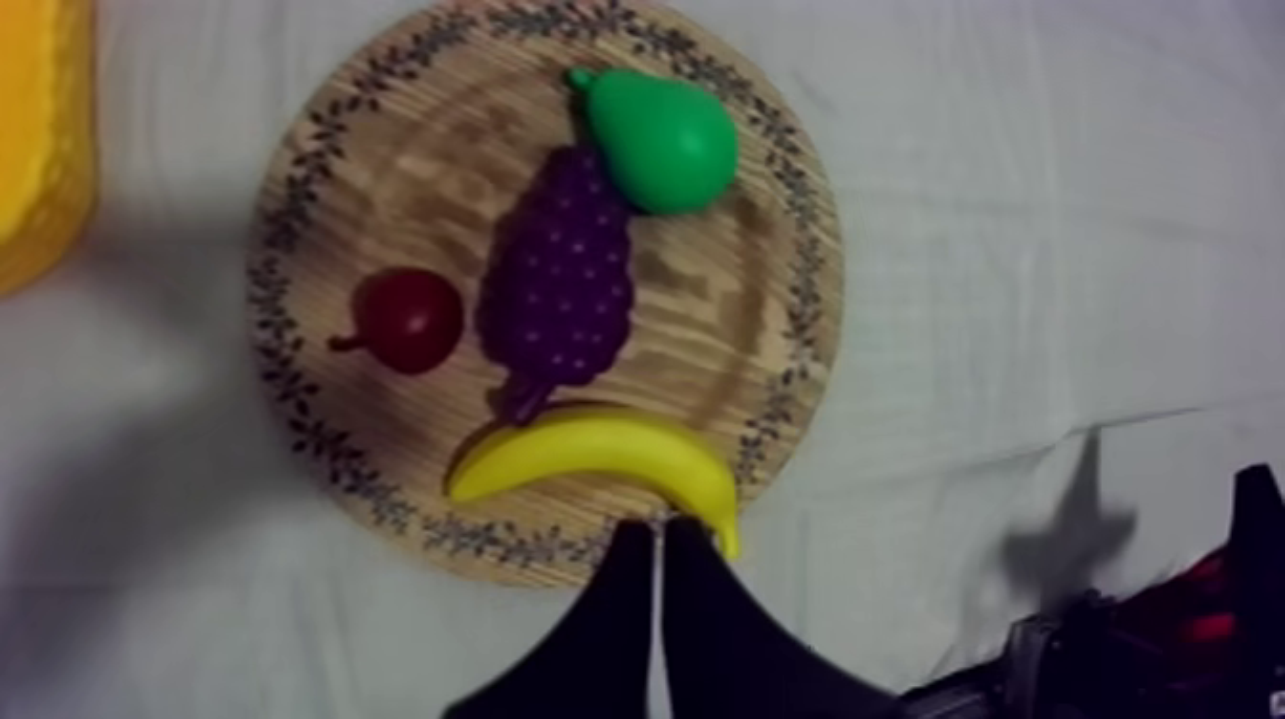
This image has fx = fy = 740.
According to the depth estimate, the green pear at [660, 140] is 339 mm from the camera.
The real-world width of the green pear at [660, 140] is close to 64 mm.
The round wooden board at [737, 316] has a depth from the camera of 413 mm.
